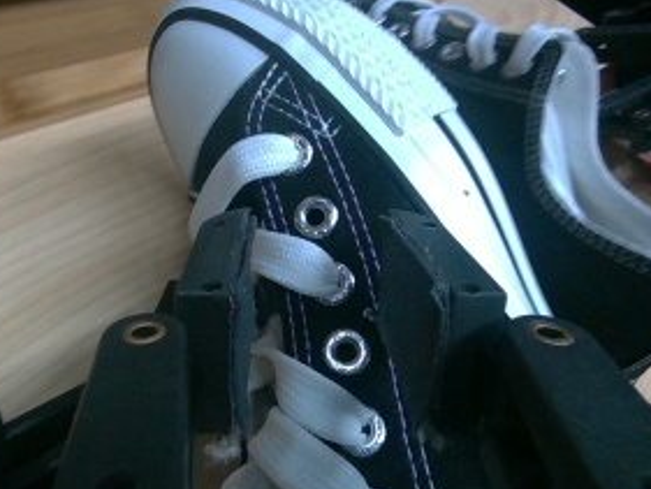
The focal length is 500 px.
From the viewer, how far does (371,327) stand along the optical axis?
0.369 feet

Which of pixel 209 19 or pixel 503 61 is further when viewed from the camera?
pixel 503 61

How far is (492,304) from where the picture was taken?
0.252 ft

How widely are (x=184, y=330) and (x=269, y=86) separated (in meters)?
0.076

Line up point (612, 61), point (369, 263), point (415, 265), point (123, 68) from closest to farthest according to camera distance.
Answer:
1. point (415, 265)
2. point (369, 263)
3. point (123, 68)
4. point (612, 61)

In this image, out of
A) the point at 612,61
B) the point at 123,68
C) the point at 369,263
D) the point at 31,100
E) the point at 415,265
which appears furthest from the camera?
the point at 612,61

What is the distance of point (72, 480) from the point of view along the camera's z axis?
0.153 ft

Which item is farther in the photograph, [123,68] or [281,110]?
[123,68]

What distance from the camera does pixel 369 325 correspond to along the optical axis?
4.45 inches

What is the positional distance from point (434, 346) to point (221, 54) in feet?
0.312

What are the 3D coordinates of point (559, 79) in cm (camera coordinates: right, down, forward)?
(8.6, -6.1, 19.4)

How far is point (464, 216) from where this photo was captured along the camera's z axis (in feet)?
0.425

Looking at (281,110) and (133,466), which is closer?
(133,466)

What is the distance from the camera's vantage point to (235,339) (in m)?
0.076

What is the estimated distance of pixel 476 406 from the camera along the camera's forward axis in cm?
8.0

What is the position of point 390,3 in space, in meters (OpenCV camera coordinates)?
(0.030, -0.113, 0.237)

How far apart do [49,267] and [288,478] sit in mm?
113

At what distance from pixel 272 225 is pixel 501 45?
0.136 meters

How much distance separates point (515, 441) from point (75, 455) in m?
0.055

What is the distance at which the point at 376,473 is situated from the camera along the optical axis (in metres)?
0.099

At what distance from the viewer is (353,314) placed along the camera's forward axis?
0.373 feet

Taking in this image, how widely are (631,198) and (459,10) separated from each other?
0.108 m

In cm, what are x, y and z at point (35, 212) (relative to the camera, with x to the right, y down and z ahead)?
(-10.5, -1.2, 17.1)
